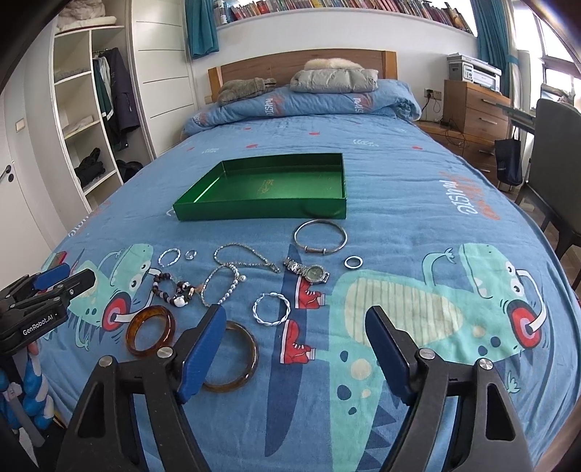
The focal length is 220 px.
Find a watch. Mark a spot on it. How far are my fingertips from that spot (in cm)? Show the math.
Where the fingertips would meet: pixel (297, 309), depth ≈ 12.9 cm
Watch: pixel (315, 274), depth ≈ 25.0 cm
Forward = object depth - fingertip depth = 25.0 - 12.9 = 12.1 cm
Right of the fingertips ≈ 2.1 cm
Down from the fingertips ≈ -0.6 cm
Total distance = √(forward² + right² + down²) = √(12.1² + 2.1² + (-0.6)²) = 12.3 cm
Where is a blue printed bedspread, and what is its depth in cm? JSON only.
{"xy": [458, 268], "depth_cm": 22.9}
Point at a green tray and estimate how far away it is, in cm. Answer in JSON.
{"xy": [289, 186], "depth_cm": 42.2}
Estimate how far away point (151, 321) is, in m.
0.228
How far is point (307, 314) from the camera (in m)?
0.220
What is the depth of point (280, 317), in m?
0.219
